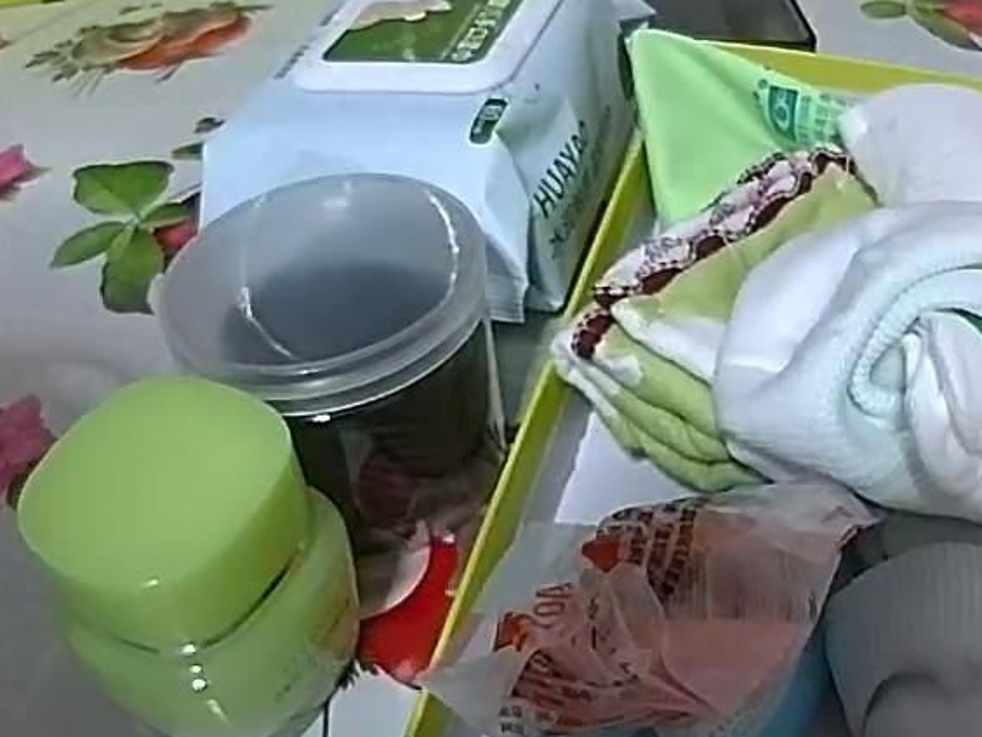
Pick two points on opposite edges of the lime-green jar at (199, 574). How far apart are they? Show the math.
Real span ≈ 7.3 cm
Edge pixels: (101, 402), (291, 733)
Apparent span = √((291 − 101)² + (733 − 402)²) = 382 px
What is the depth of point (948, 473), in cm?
16.5
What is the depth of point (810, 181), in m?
0.247
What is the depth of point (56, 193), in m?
0.362
